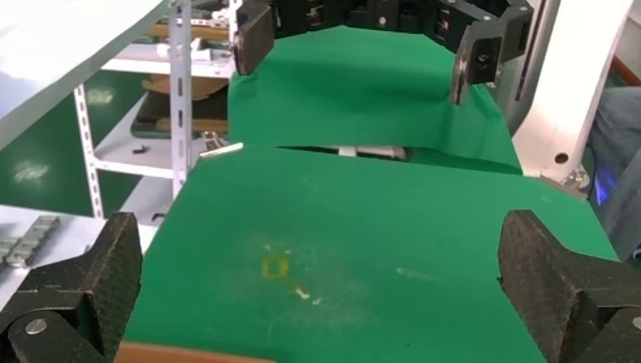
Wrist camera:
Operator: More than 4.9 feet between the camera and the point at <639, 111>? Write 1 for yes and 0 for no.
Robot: 1
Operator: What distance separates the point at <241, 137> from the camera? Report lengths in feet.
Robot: around 4.9 feet
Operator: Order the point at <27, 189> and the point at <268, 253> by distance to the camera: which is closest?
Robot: the point at <268, 253>
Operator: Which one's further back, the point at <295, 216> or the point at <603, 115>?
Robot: the point at <603, 115>
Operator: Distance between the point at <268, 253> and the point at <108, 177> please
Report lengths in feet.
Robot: around 5.6 feet
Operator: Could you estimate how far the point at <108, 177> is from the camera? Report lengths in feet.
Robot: around 7.2 feet
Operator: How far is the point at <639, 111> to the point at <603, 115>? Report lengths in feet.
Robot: around 0.3 feet
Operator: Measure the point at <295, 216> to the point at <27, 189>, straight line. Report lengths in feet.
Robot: around 5.6 feet
